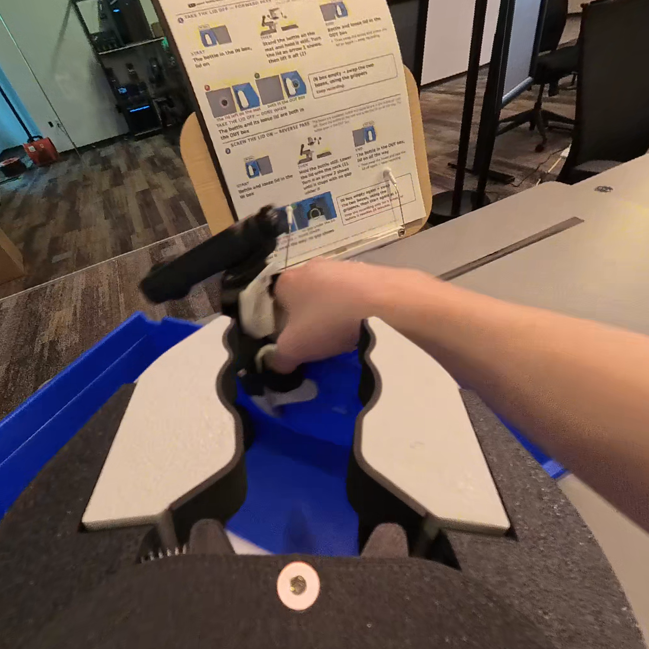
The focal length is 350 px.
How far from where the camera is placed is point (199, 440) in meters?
0.073

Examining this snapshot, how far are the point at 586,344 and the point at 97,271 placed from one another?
2979 millimetres

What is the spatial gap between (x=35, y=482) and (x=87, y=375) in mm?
302

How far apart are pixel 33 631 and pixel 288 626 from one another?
3.5cm

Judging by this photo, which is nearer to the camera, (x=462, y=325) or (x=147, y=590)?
(x=147, y=590)

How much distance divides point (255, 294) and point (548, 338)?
18.1 centimetres

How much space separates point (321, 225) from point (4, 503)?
1.503ft

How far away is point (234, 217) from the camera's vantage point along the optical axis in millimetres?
470

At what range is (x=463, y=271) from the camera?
2.269ft

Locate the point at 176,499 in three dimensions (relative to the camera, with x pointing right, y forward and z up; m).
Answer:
(-0.027, 0.061, -0.032)

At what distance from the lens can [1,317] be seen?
219.5cm

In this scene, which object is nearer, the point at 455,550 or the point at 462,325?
the point at 455,550

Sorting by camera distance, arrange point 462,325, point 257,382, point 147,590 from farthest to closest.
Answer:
point 257,382 → point 462,325 → point 147,590

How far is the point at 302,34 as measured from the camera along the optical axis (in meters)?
0.458

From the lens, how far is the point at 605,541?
34.3cm

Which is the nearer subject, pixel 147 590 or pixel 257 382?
pixel 147 590

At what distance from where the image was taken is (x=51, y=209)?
3813mm

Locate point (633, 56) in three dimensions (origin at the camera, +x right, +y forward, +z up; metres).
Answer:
(0.979, 1.231, 0.852)

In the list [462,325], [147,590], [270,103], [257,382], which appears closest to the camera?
[147,590]

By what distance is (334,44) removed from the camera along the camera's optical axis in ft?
1.547

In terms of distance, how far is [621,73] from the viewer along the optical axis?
1.231 metres

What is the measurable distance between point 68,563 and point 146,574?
0.050 ft

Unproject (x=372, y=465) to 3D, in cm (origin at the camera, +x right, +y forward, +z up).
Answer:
(0.9, 7.1, -2.9)
